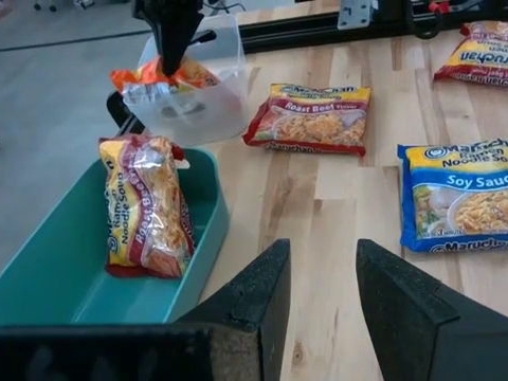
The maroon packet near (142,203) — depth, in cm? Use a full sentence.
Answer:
From where the picture was taken, the maroon packet near (142,203) is about 31.0 cm away.
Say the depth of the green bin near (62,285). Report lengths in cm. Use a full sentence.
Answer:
Seen from the camera, the green bin near (62,285) lies at a depth of 31.4 cm.
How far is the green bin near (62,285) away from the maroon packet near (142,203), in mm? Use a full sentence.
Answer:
Measured in 3D, the distance from the green bin near (62,285) to the maroon packet near (142,203) is 107 mm.
